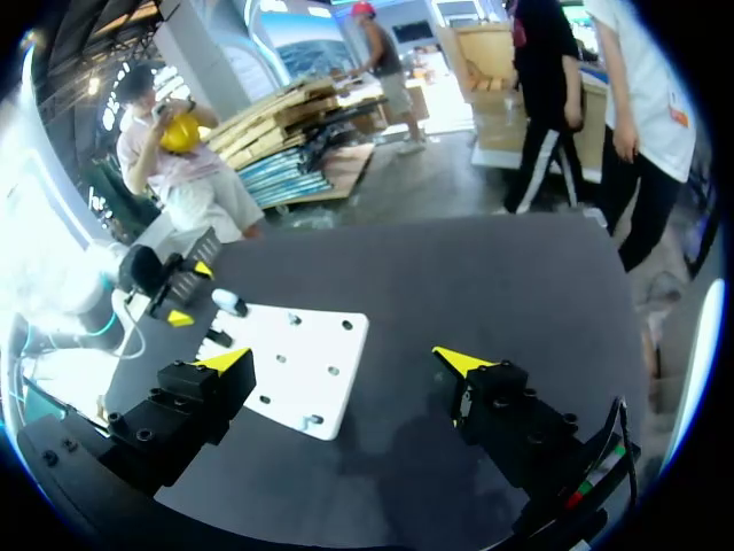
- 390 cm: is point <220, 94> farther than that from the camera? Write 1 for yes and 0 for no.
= 0
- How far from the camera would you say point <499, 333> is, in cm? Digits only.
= 22.3
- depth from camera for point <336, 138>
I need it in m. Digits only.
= 2.498
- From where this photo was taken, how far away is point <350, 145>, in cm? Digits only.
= 255.3
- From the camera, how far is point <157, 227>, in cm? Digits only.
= 138.4
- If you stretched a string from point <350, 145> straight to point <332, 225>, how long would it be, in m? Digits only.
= 1.371
